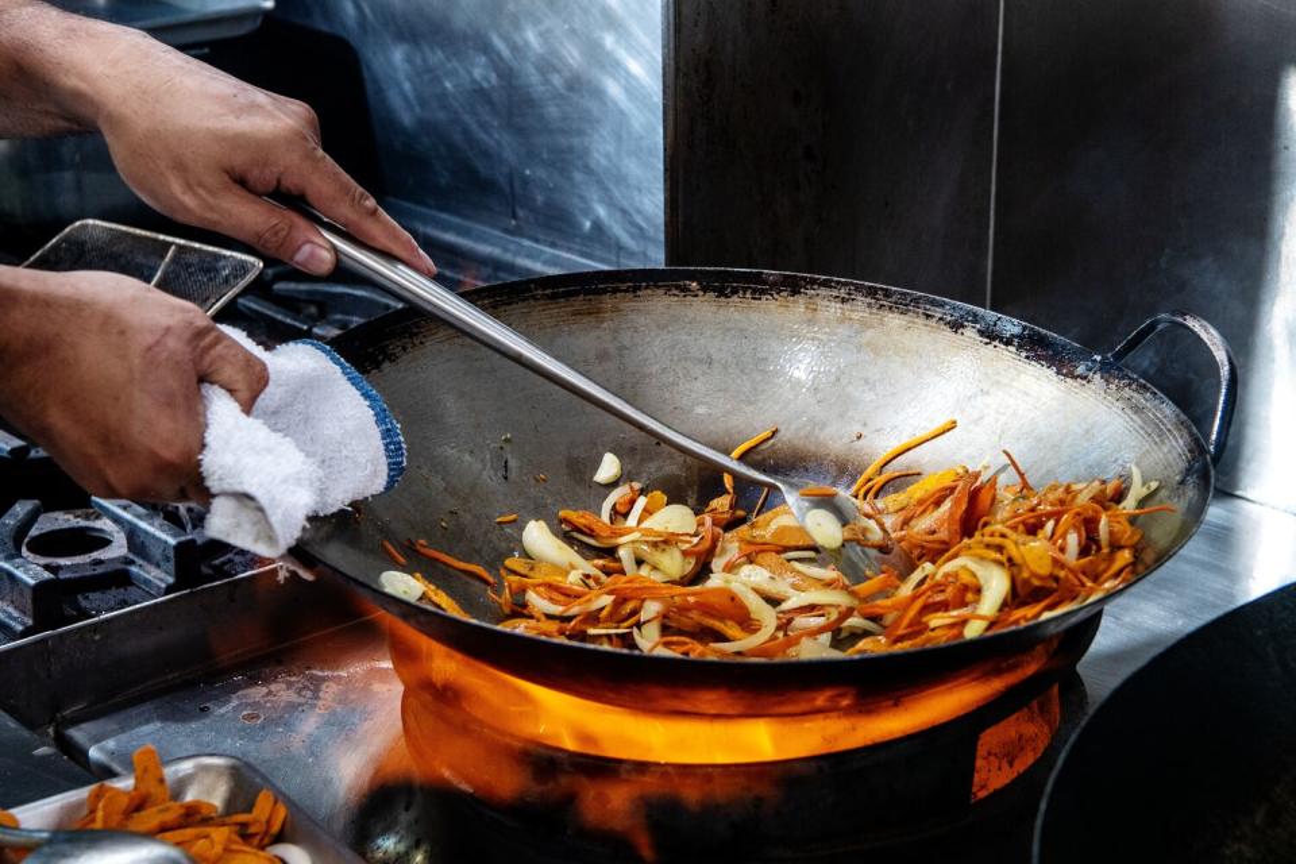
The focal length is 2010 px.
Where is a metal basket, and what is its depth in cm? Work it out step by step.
Pixel: (150, 262)
Endpoints: (47, 243), (253, 278)
Span in pixels = sqrt((253 - 47)**2 + (278 - 243)**2) = 209 px
True span ~ 14.2 cm
Distance = focal length * true span / span in pixels = 2010 * 14.2 / 209 = 136.6 cm
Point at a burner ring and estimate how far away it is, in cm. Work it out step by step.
Pixel: (73, 539)
Endpoints: (23, 542), (124, 536)
Span in pixels = sqrt((124 - 23)**2 + (542 - 536)**2) = 101 px
True span ~ 5.9 cm
Distance = focal length * true span / span in pixels = 2010 * 5.9 / 101 = 117.4 cm
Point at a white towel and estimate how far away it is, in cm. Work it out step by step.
Pixel: (296, 448)
Endpoints: (207, 532), (363, 378)
Span in pixels = sqrt((363 - 207)**2 + (532 - 378)**2) = 219 px
True span ~ 10.0 cm
Distance = focal length * true span / span in pixels = 2010 * 10.0 / 219 = 91.8 cm
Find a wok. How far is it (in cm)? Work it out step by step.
Pixel: (724, 398)
Endpoints: (312, 527), (1230, 412)
Span in pixels = sqrt((1230 - 312)**2 + (527 - 412)**2) = 925 px
True span ~ 52.5 cm
Distance = focal length * true span / span in pixels = 2010 * 52.5 / 925 = 114.1 cm
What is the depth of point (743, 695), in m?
0.870
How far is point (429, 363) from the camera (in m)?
1.118
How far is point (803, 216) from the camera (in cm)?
142.9
